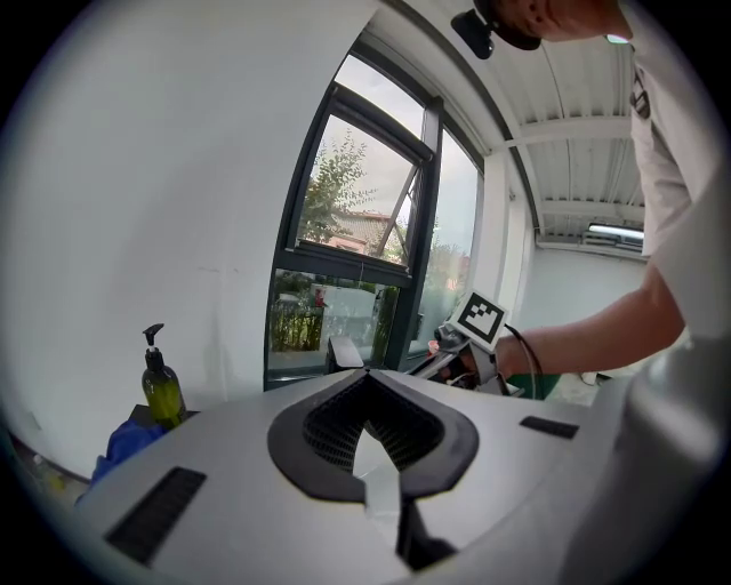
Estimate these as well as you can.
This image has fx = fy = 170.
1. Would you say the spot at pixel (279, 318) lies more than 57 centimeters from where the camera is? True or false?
True
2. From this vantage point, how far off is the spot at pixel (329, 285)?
About 84.4 centimeters.
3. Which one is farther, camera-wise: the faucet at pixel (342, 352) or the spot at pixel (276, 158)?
The spot at pixel (276, 158) is further away.
